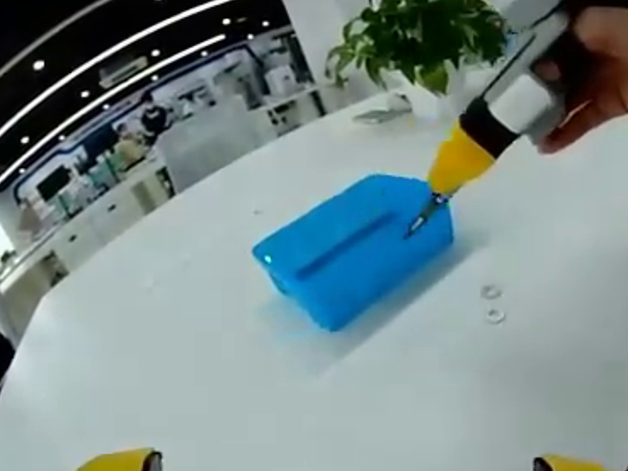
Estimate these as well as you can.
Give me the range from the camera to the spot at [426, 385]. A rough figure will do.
Maybe 21 centimetres.

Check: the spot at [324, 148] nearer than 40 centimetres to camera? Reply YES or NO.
NO

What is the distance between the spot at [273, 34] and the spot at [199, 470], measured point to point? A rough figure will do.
Roughly 531 centimetres in a straight line.

